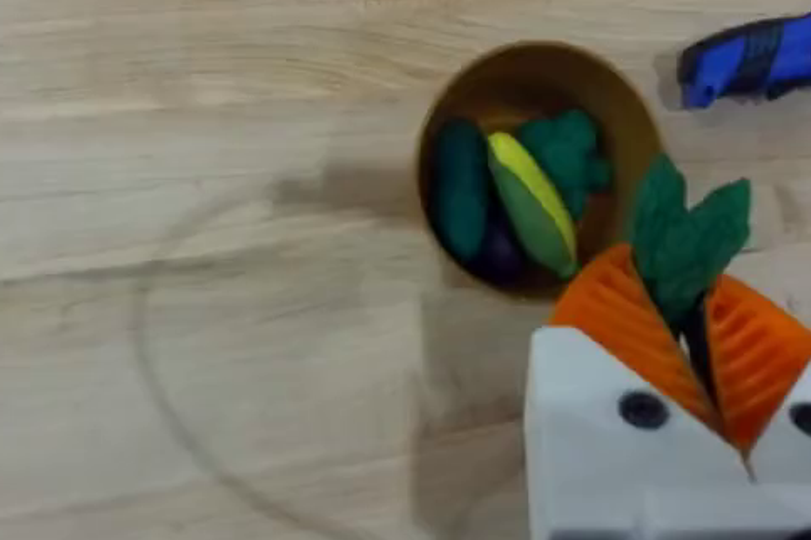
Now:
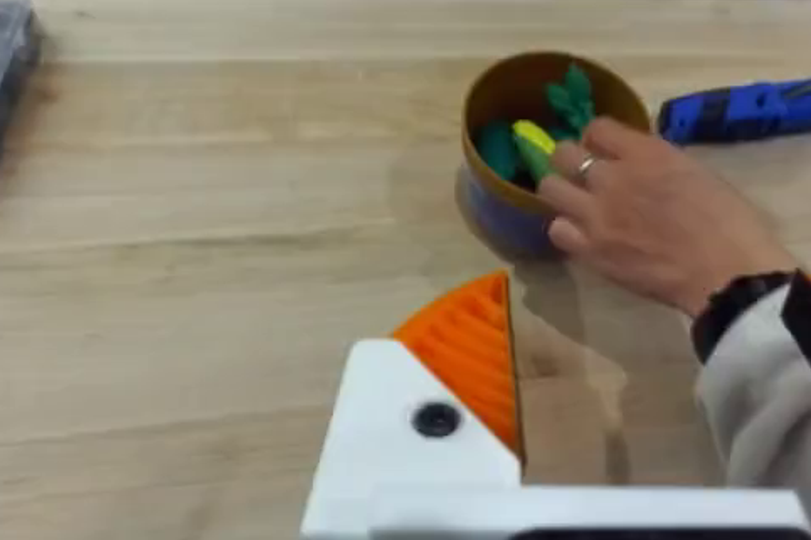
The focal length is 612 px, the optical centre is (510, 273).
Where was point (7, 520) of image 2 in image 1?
out of view
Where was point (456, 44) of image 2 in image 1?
hidden
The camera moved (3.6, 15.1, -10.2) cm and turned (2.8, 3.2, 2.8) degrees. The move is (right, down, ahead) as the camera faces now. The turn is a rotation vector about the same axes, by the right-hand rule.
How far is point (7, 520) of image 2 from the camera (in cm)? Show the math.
In image 1: out of view, so can't triangulate
Estimated depth: about 42.7 cm
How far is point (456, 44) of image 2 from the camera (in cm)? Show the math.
In image 1: hidden, so can't triangulate
Estimated depth: about 55.6 cm
